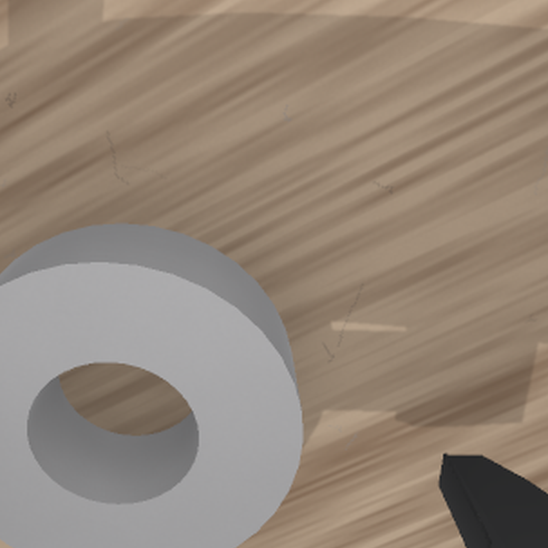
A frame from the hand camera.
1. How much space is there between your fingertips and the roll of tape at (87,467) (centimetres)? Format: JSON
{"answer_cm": 1.8}
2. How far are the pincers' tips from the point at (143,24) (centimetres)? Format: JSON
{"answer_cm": 8.5}
